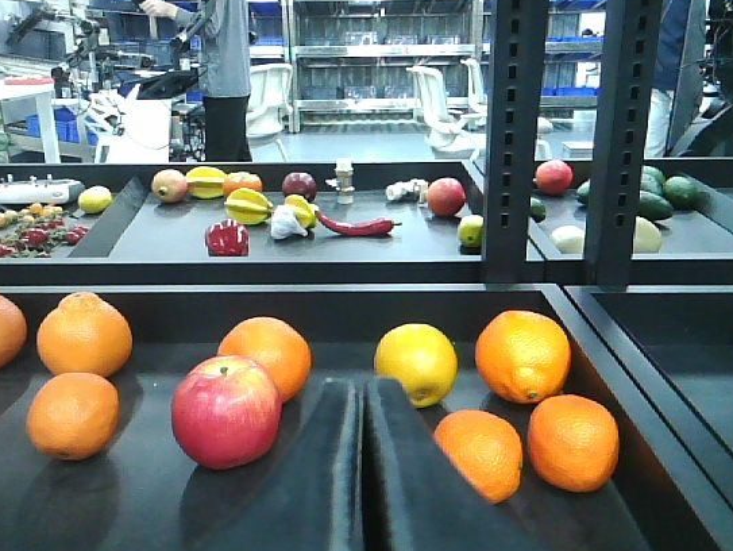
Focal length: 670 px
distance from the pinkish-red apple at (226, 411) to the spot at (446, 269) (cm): 44.0
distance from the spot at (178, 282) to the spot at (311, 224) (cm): 41.1
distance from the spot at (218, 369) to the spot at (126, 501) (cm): 12.8
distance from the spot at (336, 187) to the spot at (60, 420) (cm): 98.4
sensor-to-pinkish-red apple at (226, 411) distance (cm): 55.9
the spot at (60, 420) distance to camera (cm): 57.9
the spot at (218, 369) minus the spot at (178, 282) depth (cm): -32.2
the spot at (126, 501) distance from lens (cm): 55.6
